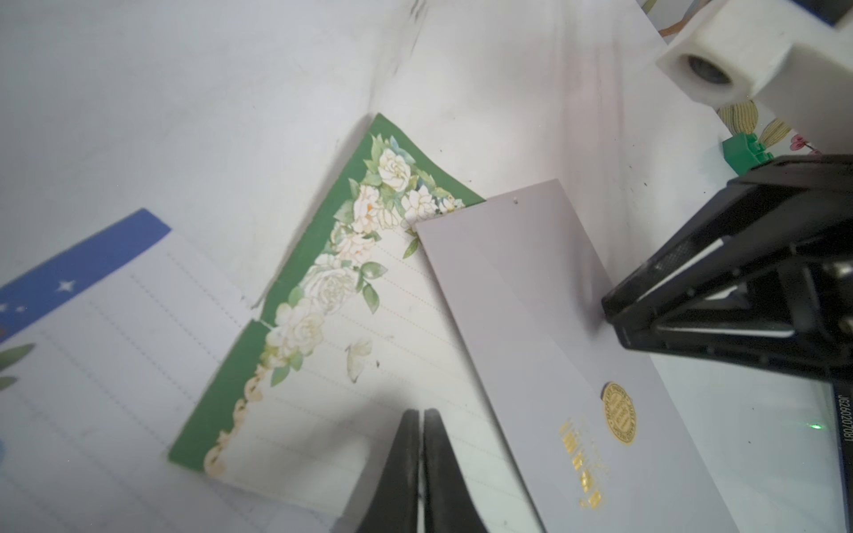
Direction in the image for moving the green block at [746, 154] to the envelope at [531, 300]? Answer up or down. Down.
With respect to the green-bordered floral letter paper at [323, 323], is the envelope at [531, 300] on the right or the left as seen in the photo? Right.
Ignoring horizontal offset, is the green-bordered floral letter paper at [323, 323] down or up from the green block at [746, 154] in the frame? Down.
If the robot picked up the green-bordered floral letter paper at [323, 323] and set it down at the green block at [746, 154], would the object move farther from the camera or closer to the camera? Farther.
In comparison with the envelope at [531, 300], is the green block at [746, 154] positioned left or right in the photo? Right.
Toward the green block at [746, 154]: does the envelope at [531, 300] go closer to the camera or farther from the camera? Farther.
